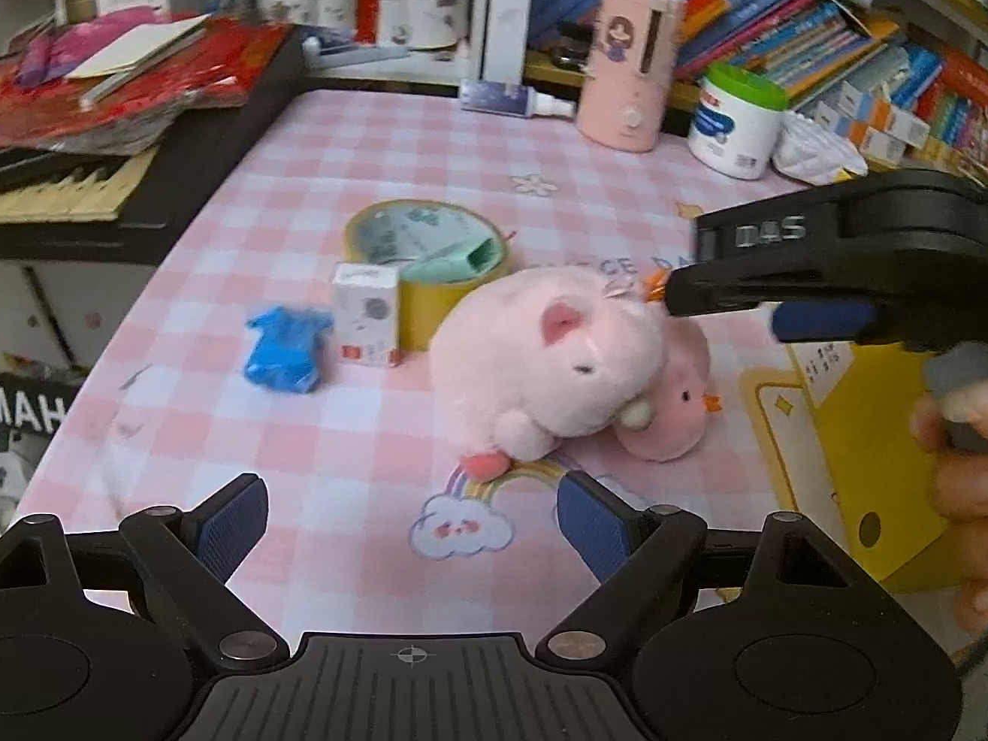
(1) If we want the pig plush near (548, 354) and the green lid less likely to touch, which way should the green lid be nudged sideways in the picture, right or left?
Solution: Right
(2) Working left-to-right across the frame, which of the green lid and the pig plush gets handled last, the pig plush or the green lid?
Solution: The green lid
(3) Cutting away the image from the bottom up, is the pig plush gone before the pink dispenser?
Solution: Yes
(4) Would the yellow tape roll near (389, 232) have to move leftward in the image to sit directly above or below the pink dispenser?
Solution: No
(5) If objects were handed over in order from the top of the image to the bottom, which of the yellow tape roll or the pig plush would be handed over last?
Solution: The pig plush
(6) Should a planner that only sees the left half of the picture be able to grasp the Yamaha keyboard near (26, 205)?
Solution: Yes
